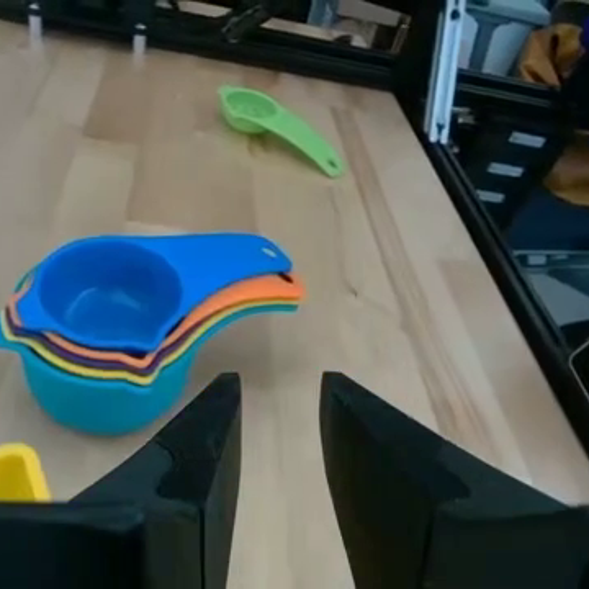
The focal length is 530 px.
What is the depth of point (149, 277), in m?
0.255
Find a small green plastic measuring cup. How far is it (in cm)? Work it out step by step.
Location: (254, 115)
Opposite edges: (222, 98), (339, 155)
Size in the image = sqrt((339 - 222)**2 + (155 - 98)**2) = 130 px
True size ~ 12.0 cm
Distance from the camera = focal length * true size / size in the image = 530 * 12.0 / 130 = 48.9 cm
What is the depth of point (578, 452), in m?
0.303
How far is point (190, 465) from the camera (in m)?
0.067
